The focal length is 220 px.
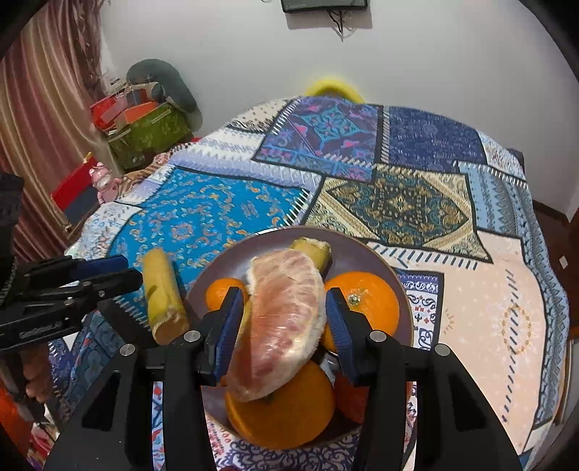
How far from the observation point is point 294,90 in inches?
40.51

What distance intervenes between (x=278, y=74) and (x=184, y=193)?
1064 mm

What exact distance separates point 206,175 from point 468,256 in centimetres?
39.8

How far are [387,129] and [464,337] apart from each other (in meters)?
0.380

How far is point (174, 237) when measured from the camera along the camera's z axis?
0.853 feet

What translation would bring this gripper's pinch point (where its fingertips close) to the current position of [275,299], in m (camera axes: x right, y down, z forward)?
(-0.005, -0.005, -0.012)

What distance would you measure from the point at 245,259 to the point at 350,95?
1120 millimetres

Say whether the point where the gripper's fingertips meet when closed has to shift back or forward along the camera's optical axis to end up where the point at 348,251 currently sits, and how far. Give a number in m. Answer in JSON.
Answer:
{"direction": "forward", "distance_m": 0.066}

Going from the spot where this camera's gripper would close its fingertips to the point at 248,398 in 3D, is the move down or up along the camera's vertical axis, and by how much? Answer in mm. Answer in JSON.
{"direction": "down", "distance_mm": 38}

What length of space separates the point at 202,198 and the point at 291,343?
0.892 ft

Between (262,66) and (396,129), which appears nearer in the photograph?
(396,129)

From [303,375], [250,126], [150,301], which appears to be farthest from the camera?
[250,126]

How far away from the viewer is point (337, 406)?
108 mm

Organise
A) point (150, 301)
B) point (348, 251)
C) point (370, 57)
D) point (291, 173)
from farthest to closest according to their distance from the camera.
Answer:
point (370, 57) → point (291, 173) → point (348, 251) → point (150, 301)

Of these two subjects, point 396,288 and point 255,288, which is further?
point 396,288

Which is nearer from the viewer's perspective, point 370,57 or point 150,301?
point 150,301

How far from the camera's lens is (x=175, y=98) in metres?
1.105

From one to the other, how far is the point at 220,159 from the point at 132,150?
1192 mm

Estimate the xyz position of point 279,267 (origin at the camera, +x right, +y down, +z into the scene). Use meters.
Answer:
(-0.002, 0.017, 0.139)

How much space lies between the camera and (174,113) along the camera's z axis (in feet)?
3.964

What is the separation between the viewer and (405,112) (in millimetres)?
368

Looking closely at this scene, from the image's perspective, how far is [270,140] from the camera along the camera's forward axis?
1.228 feet

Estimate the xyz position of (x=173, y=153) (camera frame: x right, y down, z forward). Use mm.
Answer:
(-450, -356, 792)

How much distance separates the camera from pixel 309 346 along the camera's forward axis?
0.328 ft

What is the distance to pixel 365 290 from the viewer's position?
13.6cm

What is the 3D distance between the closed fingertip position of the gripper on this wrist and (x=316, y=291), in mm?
21

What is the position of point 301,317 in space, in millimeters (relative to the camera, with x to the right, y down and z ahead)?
(10, 38, 107)
